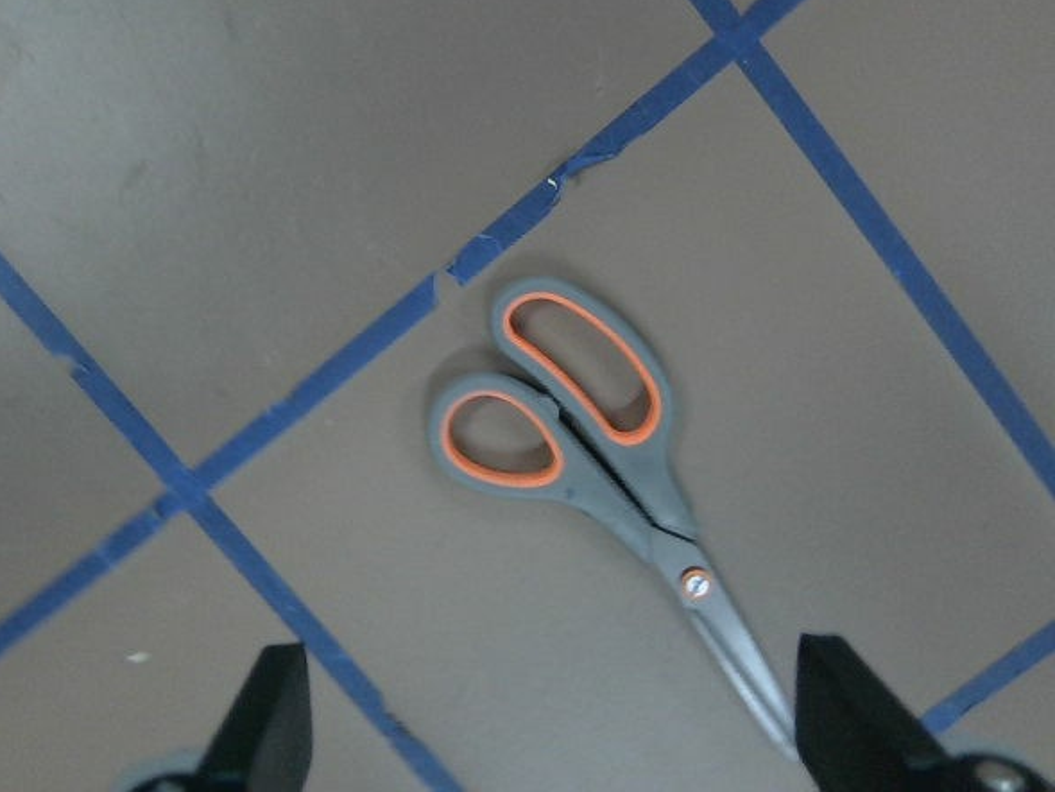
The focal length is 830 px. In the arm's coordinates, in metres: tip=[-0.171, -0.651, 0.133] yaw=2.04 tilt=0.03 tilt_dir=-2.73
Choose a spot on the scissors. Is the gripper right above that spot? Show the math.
Scissors: pixel (608, 468)
Going straight down, the gripper lands at: (521, 502)
Gap right in the image ≈ 0.030 m
Gap up in the image ≈ 0.011 m
Image right, in the arm's axes = (cos(yaw), sin(yaw)) = (cos(2.04), sin(2.04)) = (-0.452, 0.892)
Image up, in the arm's axes = (-sin(yaw), cos(yaw)) = (-0.892, -0.452)
Move = gap right * image right + gap up * image up = 0.030 * (-0.452, 0.892) + 0.011 * (-0.892, -0.452) = (-0.023, 0.022) m
New position = tip + move = (-0.171, -0.651) + (-0.023, 0.022) = (-0.194, -0.629) m
Distance to move = sqrt((-0.023)^2 + 0.022^2) = 0.032 m
Lined up (within 0.02 m)? 0.032 >= 0.02, so no
